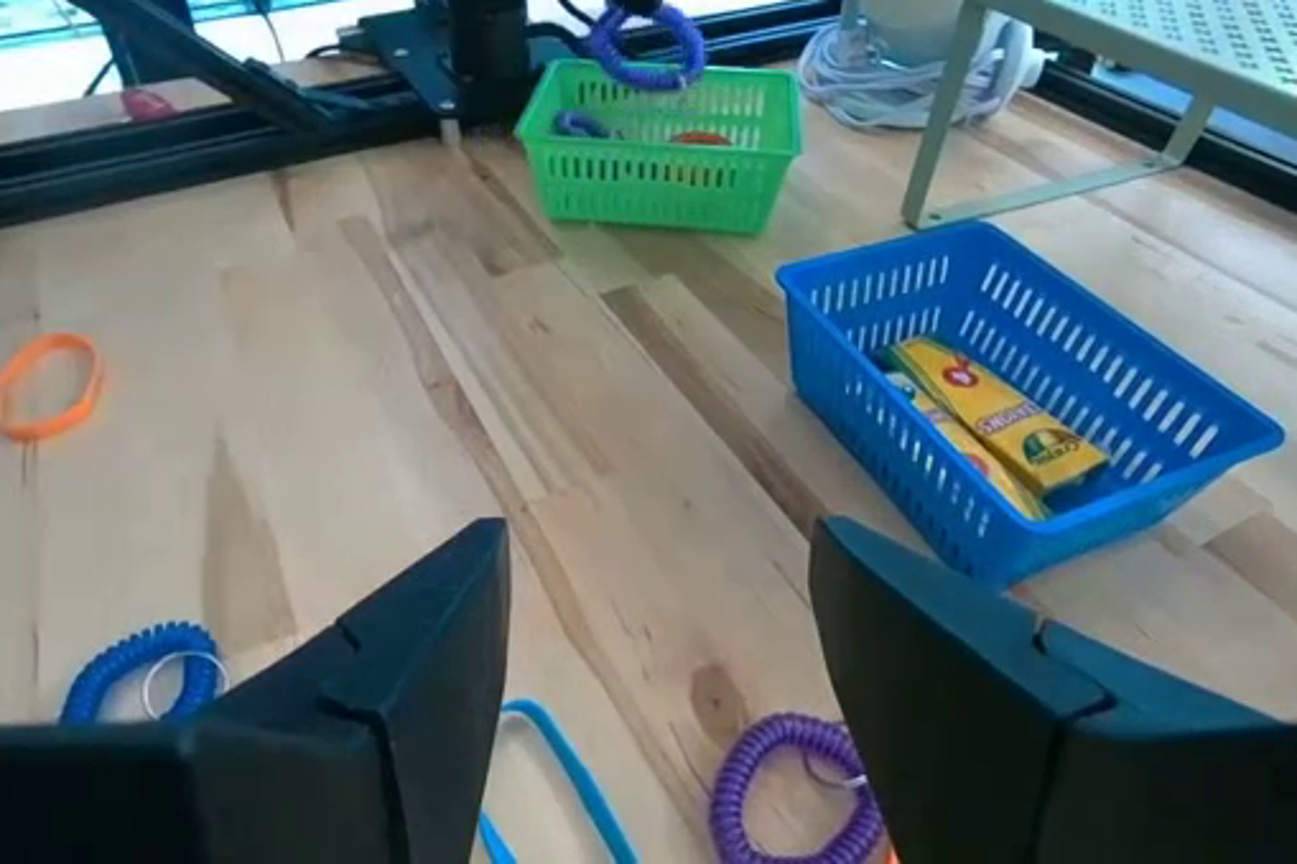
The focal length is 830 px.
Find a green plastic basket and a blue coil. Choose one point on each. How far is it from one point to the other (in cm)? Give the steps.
Green plastic basket: pixel (645, 179), depth ≈ 45.4 cm
Blue coil: pixel (164, 638), depth ≈ 27.5 cm
Gap in the image plane ≈ 26.5 cm
Depth gap = 45.4 - 27.5 = 17.9 cm
Total distance = √(gap in the image plane² + depth gap²) = √(26.5² + 17.9²) = 32.0 cm
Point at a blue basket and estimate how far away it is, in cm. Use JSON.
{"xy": [951, 281], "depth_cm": 38.1}
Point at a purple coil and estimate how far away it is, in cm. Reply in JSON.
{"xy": [798, 732], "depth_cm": 25.0}
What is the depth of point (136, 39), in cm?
45.6
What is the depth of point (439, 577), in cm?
8.4
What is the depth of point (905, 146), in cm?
55.5
